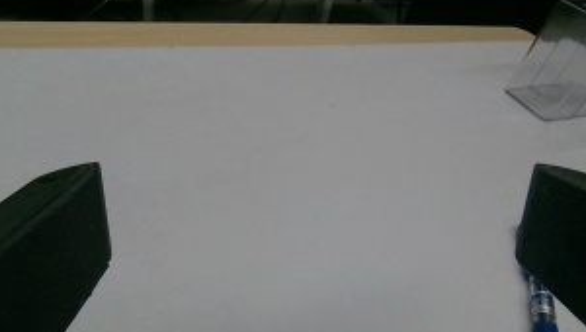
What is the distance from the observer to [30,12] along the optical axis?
1495 millimetres

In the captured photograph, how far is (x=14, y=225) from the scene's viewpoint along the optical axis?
0.06 metres

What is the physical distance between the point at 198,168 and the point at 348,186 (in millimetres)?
105

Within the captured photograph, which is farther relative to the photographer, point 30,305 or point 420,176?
point 420,176

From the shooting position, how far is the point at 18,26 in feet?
1.36

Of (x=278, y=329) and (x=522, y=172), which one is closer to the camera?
(x=278, y=329)

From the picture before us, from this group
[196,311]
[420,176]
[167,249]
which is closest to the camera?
[196,311]

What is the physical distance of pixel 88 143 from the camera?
0.28m

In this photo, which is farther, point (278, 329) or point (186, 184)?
point (186, 184)

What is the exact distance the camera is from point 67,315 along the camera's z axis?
0.243 feet

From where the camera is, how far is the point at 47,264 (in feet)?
0.22

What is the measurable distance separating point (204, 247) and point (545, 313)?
19.5cm

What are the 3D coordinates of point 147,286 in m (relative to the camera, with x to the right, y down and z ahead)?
(-0.074, 0.061, 0.211)

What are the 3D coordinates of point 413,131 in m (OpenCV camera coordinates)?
(0.104, -0.030, 0.372)

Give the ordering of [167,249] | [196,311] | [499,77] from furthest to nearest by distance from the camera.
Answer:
1. [499,77]
2. [167,249]
3. [196,311]

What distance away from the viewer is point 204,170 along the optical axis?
0.28m

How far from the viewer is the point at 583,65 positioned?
42.4 centimetres

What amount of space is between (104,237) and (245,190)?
0.19 m

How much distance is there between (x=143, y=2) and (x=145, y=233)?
1.50 metres

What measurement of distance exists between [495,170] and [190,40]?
32.9 centimetres

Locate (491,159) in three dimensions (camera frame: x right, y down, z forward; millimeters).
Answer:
(169, -6, 365)

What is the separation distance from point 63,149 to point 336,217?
18.2cm

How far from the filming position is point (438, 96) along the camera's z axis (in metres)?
0.43
